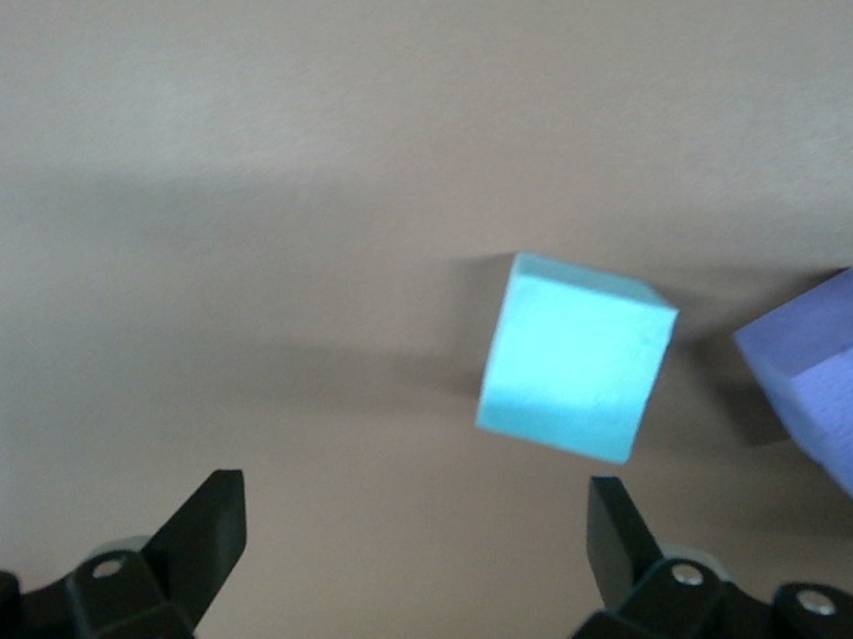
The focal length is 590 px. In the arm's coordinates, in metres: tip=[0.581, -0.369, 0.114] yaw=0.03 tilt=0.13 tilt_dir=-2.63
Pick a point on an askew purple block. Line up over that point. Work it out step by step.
Askew purple block: at (838, 359)
Where the gripper would land: (461, 376)
Gap right in the image ~ 0.138 m
Gap up in the image ~ 0.027 m
Image right, in the arm's axes = (cos(yaw), sin(yaw)) = (cos(0.03), sin(0.03)) = (1.000, 0.030)
Image up, in the arm's axes = (-sin(yaw), cos(yaw)) = (-0.030, 1.000)
Move = gap right * image right + gap up * image up = 0.138 * (1.000, 0.030) + 0.027 * (-0.030, 1.000) = (0.137, 0.031) m
Goal = tip + move = (0.581, -0.369) + (0.137, 0.031) = (0.718, -0.338) m
Distance to move = sqrt(0.137**2 + 0.031**2) = 0.140 m
Lined up before moving (within 0.02 m)? 0.140 >= 0.02, so no
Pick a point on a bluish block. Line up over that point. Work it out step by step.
Bluish block: at (580, 338)
Where the gripper would land: (461, 376)
Gap right in the image ~ 0.050 m
Gap up in the image ~ 0.034 m
Image right, in the arm's axes = (cos(yaw), sin(yaw)) = (cos(0.03), sin(0.03)) = (1.000, 0.030)
Image up, in the arm's axes = (-sin(yaw), cos(yaw)) = (-0.030, 1.000)
Move = gap right * image right + gap up * image up = 0.050 * (1.000, 0.030) + 0.034 * (-0.030, 1.000) = (0.049, 0.036) m
Goal = tip + move = (0.581, -0.369) + (0.049, 0.036) = (0.630, -0.333) m
Distance to move = sqrt(0.049**2 + 0.036**2) = 0.061 m
Lined up before moving (within 0.02 m)? 0.061 >= 0.02, so no
